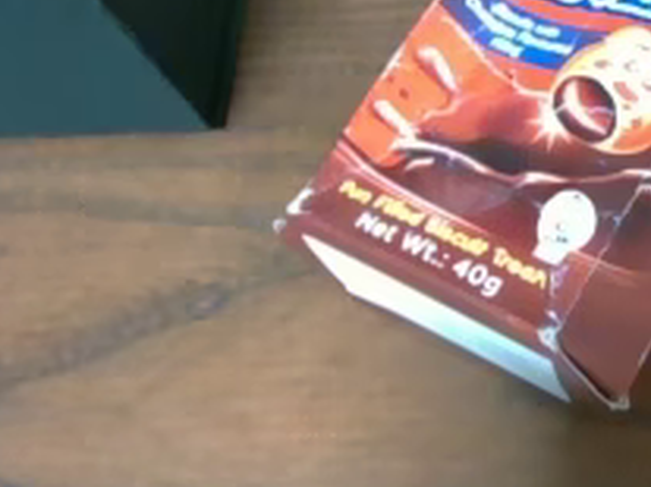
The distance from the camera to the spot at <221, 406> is 22.4cm.
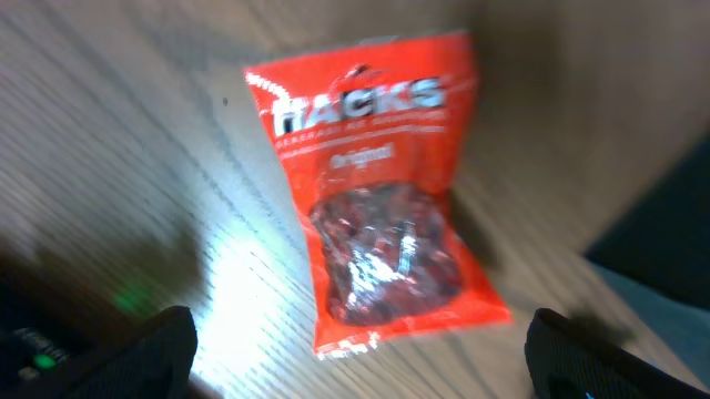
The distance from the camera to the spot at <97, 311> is 21.5cm.
